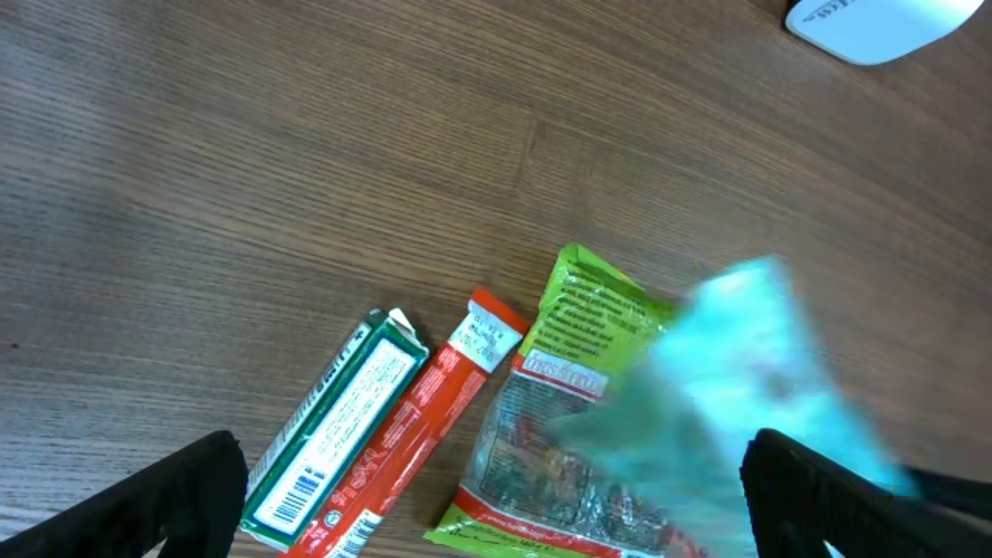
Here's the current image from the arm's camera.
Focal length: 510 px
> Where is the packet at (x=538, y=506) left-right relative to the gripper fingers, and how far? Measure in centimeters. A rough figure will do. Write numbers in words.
two centimetres to the right
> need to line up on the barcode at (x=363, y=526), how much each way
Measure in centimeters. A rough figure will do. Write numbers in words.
six centimetres to the left, thirteen centimetres down
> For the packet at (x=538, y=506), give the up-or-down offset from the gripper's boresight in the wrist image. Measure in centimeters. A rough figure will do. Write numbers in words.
thirteen centimetres down
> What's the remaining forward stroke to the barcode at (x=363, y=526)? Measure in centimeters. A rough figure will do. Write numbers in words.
nine centimetres
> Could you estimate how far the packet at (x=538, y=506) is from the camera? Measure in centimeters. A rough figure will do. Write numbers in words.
twenty-four centimetres
